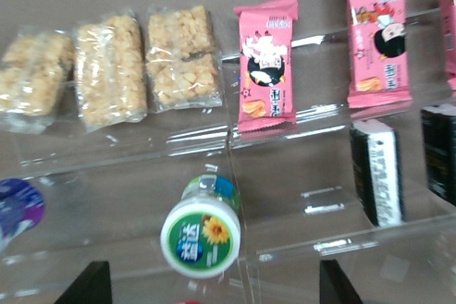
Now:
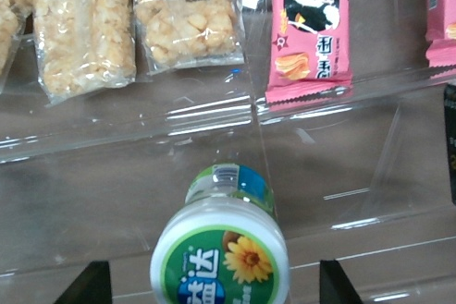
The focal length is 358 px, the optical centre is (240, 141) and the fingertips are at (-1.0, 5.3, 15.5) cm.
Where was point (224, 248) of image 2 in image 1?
[202, 224]
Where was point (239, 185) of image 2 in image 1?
[215, 189]
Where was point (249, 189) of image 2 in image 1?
[222, 192]
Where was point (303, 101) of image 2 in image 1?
[263, 131]
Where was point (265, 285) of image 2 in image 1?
[225, 245]
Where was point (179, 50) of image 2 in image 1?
[177, 96]
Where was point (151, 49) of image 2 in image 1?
[158, 95]
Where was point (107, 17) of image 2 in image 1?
[128, 73]
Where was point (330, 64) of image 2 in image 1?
[279, 107]
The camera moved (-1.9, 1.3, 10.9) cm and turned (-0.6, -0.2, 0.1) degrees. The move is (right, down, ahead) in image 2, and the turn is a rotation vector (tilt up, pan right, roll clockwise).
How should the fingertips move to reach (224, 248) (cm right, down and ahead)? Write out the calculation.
In image 1: (202, 224)
Lens distortion: small
Without the rotation = (202, 224) rotated by (0.6, 0.2, -0.1) degrees = (203, 220)
Shift in y = 220 − 248 = -28 px
Pixels from centre = 220 − 141 = 79 px
Depth = (focal length × move down − pixels from centre × move ahead) / shift = (358 × 1.3 − 79 × 10.9) / (-28) = (465.4 − 861.1) / (-28) = -395.7 / (-28) = 14.1 cm
Right of the camera = (x − centre x) × depth / focal length = (224 − 240) × 14.1 / 358 = -0.6 cm
Down from the camera = (y − centre y) × depth / focal length = (248 − 141) × 14.1 / 358 = 4.2 cm
From the fingertips = (right, down, depth) − fingertips = (-0.6, 4.2, 14.1) − (-1.0, 5.3, 15.5) = (0.4, -1.1, -1.4) cm
Between the fingers? maybe
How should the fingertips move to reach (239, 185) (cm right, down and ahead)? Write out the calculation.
In image 1: (215, 189)
Lens distortion: small
Without the rotation = (215, 189) rotated by (0.6, 0.2, -0.1) degrees = (216, 185)
Shift in x = 216 − 239 = -23 px
Pixels from centre = 216 − 240 = -24 px
Depth = (focal length × move right − pixels from centre × move ahead) / shift = (358 × (-1.9) − (-24) × 10.9) / (-23) = (-680.2 − (-261.6)) / (-23) = -418.6 / (-23) = 18.2 cm
Right of the camera = (x − centre x) × depth / focal length = (239 − 240) × 18.2 / 358 = -0.1 cm
Down from the camera = (y − centre y) × depth / focal length = (185 − 141) × 18.2 / 358 = 2.2 cm
From the fingertips = (right, down, depth) − fingertips = (-0.1, 2.2, 18.2) − (-1.0, 5.3, 15.5) = (0.9, -3.1, 2.7) cm
Between the fingers? no
